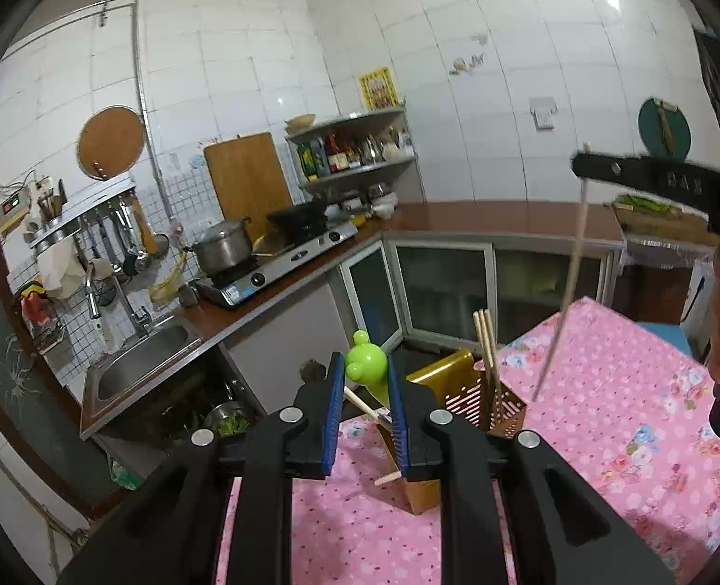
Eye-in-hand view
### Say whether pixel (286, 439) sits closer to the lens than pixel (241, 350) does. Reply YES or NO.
YES

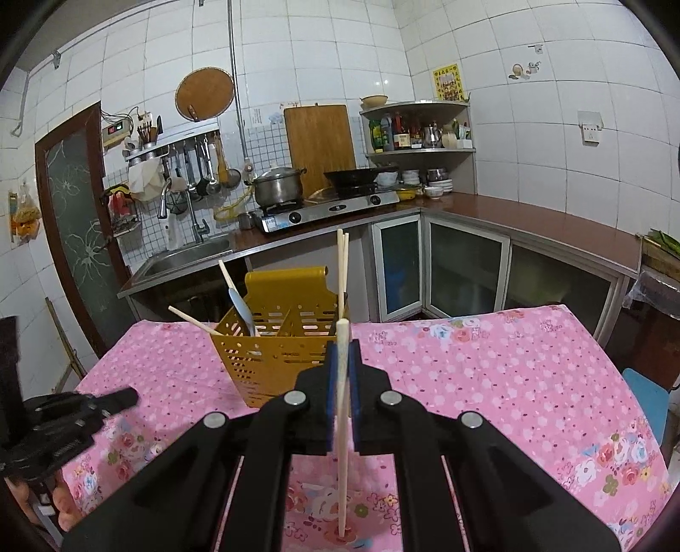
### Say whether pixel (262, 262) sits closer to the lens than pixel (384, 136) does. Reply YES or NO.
YES

